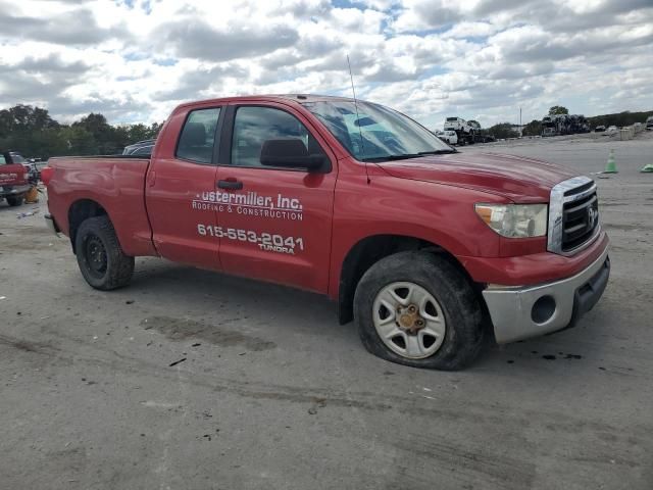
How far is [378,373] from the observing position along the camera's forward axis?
3668mm

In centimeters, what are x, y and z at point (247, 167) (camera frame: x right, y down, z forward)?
(-61, -60, 440)

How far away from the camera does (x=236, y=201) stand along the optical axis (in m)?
4.41

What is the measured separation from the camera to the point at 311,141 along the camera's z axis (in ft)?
13.5

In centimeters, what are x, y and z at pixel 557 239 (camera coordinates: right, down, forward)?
(139, -3, 339)

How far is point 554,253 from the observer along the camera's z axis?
11.1 feet

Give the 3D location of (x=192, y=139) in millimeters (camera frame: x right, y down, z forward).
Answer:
(-1164, -916, 4914)

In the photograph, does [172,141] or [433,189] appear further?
[172,141]

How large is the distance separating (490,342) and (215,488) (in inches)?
91.3

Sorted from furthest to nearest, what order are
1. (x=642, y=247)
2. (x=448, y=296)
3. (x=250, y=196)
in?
1. (x=642, y=247)
2. (x=250, y=196)
3. (x=448, y=296)

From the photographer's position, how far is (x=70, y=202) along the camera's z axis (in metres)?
5.98

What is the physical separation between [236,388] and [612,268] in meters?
4.07

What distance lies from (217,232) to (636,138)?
118ft

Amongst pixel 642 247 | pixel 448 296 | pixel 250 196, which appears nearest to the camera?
pixel 448 296

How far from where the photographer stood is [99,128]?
31672 mm

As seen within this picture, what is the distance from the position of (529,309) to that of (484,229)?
53 cm

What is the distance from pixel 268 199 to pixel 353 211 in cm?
74

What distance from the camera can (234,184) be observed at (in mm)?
4418

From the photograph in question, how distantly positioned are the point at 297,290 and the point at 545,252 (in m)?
2.83

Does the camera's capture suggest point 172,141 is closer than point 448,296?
No

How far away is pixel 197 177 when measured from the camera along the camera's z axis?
4.70 metres

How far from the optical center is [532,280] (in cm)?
326

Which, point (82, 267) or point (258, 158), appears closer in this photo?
point (258, 158)
